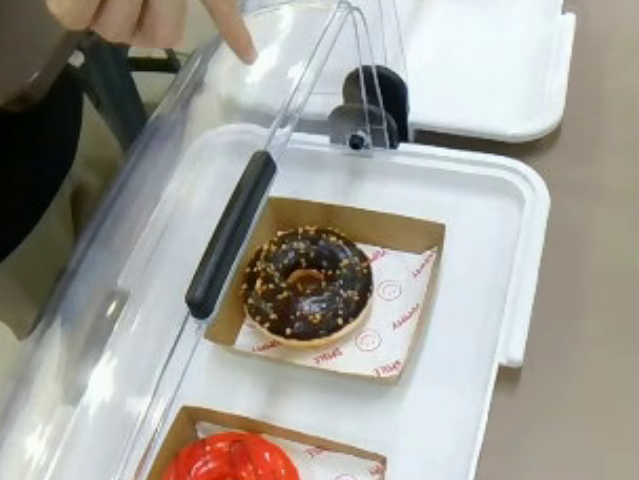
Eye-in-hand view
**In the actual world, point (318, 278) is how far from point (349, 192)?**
9.7cm.

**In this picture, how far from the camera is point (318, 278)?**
53.8cm.

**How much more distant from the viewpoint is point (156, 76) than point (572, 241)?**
159.0cm.

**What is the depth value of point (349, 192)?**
60.5cm.

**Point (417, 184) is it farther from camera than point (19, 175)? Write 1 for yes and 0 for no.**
0

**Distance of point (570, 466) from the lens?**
45.4cm.

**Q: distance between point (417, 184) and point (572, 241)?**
13.0cm.

